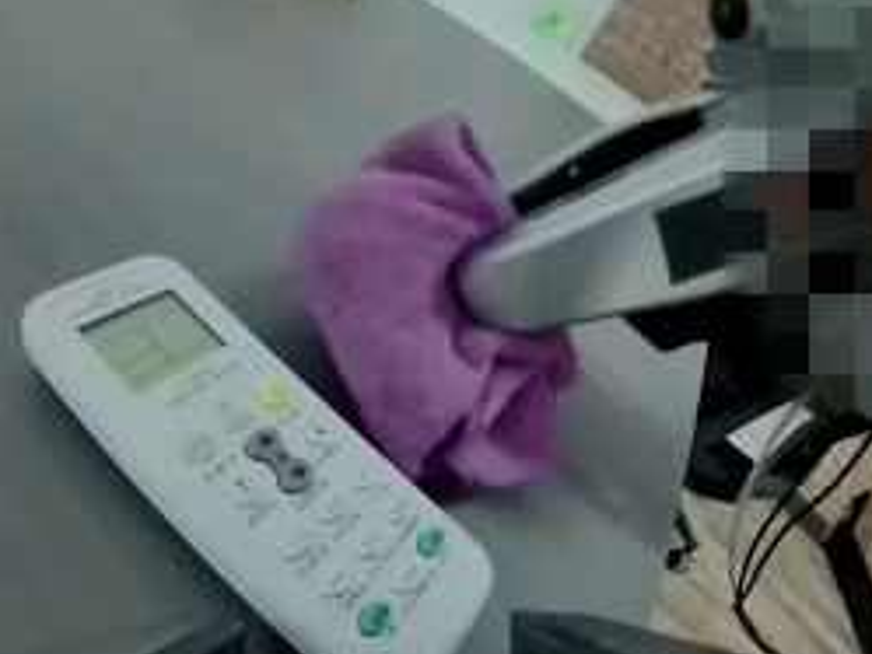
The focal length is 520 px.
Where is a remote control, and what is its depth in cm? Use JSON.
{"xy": [253, 477], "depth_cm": 11.1}
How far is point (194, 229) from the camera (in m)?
0.18
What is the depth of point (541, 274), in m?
0.12
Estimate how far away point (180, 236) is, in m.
0.18
